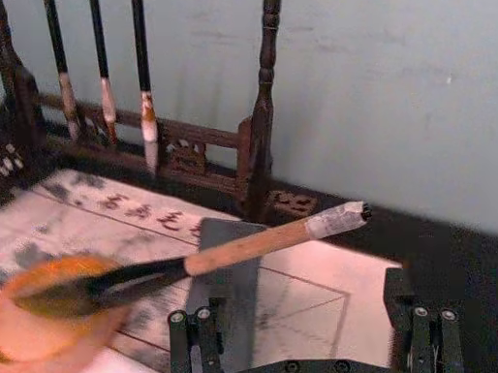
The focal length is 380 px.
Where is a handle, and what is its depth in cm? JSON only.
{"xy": [343, 218], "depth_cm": 20.6}
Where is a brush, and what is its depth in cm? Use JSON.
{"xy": [84, 295], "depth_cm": 24.9}
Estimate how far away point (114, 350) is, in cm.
26.0
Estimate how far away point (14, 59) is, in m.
0.350
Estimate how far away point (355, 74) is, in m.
0.387
